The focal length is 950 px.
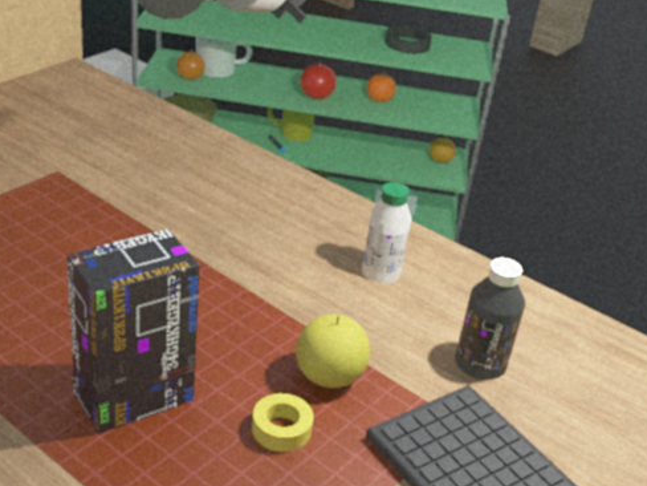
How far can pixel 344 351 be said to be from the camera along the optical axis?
91.0 centimetres

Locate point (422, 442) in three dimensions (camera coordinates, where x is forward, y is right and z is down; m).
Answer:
(0.878, 0.092, 0.185)

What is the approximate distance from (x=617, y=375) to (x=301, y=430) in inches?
14.44

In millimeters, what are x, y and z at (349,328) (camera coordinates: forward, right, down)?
(925, 25, 83)

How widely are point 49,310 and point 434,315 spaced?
16.50 inches

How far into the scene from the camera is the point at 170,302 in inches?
32.53

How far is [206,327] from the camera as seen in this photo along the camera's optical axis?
1.005m

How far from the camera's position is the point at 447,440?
88.4 centimetres

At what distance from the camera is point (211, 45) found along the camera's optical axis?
2056 millimetres

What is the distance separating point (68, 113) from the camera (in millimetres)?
1359

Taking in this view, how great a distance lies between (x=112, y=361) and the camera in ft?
2.709

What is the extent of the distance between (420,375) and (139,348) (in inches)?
11.96

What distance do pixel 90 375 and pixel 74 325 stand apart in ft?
0.151

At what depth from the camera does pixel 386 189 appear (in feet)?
3.472

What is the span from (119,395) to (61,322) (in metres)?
0.170

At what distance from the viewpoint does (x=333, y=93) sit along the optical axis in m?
2.095

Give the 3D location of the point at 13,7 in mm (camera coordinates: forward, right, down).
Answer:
(1376, -450, -342)

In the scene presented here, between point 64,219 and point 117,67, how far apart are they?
136.7 centimetres
